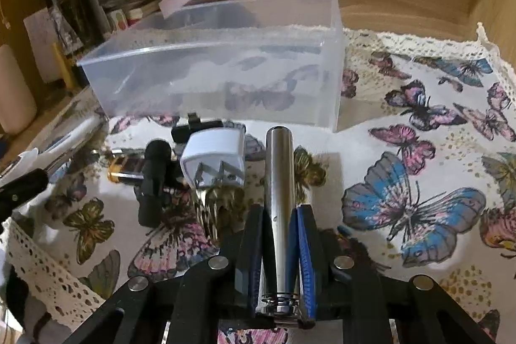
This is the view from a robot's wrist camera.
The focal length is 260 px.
Operator: Hey, in this wrist-cam shot, is the box at x=268, y=58 down or up from the white charger block at x=212, y=158?
Robot: Up.
Operator: Benchmarked against the silver metal cylinder, is the box at x=268, y=58 farther or closer from the viewer's standpoint?
Robot: Farther.
Operator: Is the white charger block at x=212, y=158 small enough across to fit between gripper fingers set to 16 mm? True or false?
Robot: False.
